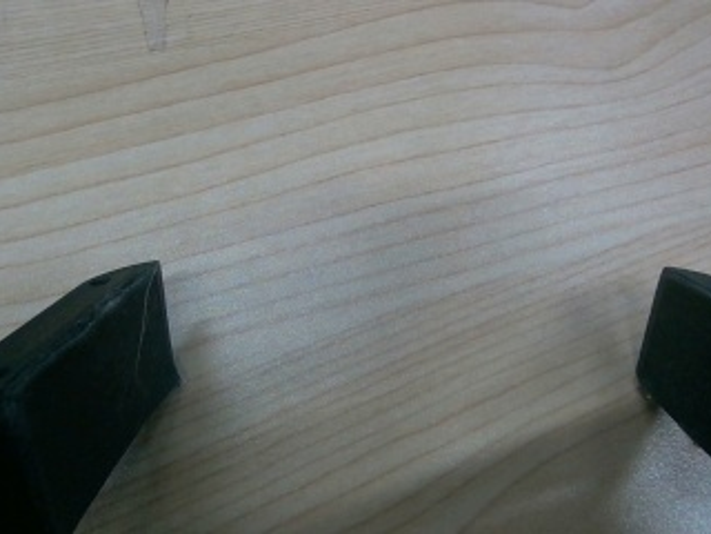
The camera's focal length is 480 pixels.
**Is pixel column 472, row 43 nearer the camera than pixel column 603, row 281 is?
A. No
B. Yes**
A. No

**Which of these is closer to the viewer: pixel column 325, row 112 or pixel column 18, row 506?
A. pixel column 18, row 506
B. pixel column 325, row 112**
A. pixel column 18, row 506

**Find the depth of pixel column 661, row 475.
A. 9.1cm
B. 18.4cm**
A. 9.1cm

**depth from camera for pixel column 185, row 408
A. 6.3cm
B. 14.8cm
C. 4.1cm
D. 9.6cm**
D. 9.6cm

